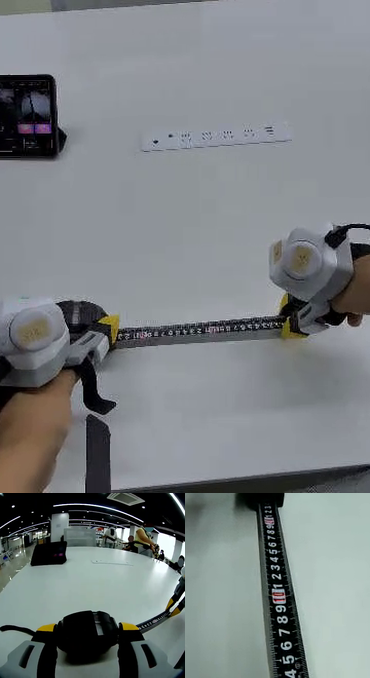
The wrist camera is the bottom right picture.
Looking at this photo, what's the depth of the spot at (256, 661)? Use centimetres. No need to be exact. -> 14 centimetres.
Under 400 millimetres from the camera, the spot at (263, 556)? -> Yes.
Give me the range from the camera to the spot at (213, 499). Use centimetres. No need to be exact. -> 28 centimetres.
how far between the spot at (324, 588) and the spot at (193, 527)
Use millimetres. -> 199 millimetres.
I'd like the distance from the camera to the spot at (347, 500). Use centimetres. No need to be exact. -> 23 centimetres.
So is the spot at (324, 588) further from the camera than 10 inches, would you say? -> No.
